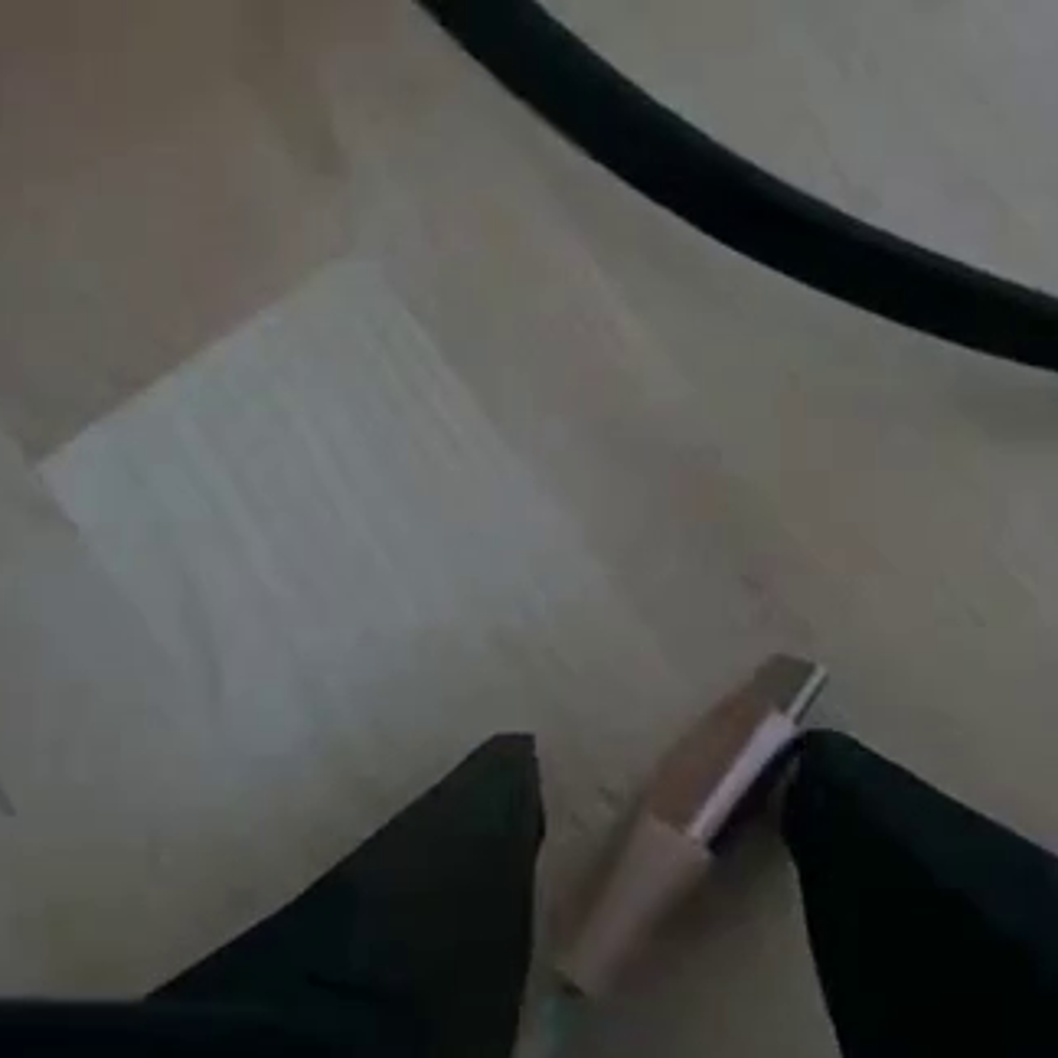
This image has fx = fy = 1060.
Question: How much distance separates the camera from the pinkish plug @ (703, 804)? Measure in metres. Number only.
Answer: 0.099

Question: What would the pinkish plug @ (703, 804) measure tip to tip? Measure in metres. Number only.
Answer: 0.038

